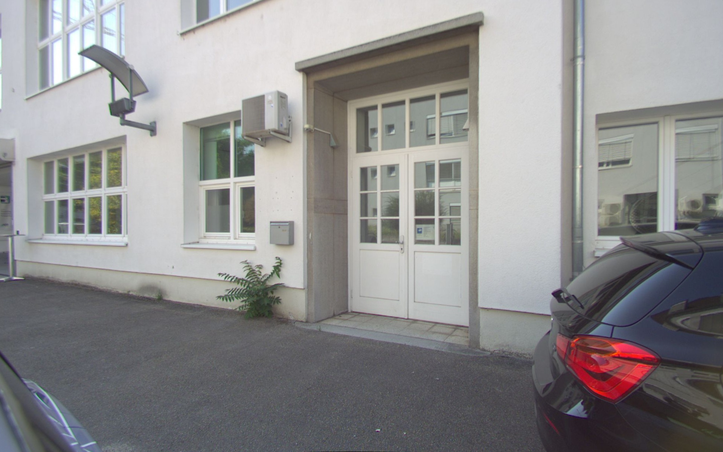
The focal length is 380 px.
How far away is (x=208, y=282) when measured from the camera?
20.5 ft

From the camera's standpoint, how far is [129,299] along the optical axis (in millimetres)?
7237

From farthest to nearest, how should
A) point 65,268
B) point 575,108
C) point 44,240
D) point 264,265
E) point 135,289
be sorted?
point 44,240 → point 65,268 → point 135,289 → point 264,265 → point 575,108

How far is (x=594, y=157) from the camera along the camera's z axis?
13.0 ft

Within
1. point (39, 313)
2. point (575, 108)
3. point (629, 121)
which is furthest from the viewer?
point (39, 313)

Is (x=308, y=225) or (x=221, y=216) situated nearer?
(x=308, y=225)

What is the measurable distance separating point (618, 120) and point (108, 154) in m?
9.64

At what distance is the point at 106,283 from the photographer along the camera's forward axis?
312 inches

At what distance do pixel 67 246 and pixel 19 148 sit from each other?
11.9 ft

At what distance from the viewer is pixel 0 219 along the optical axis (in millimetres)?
14870

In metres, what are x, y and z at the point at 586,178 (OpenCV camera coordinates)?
(2.42, -0.47, 3.93)

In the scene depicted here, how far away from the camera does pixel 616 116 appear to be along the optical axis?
4.19 m

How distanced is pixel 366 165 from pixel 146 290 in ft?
16.1

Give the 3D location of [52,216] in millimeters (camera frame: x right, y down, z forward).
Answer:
(-8384, -225, 10371)

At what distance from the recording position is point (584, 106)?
3.89m

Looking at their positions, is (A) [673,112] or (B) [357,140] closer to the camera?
(A) [673,112]

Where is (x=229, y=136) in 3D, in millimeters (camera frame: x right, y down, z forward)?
(-2124, -1447, 6312)

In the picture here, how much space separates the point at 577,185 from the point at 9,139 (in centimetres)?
1370

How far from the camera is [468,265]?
4909mm

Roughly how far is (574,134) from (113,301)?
306 inches

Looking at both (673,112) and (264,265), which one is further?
(264,265)

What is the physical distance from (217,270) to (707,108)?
6.53 m

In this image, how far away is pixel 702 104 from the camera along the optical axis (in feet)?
12.6
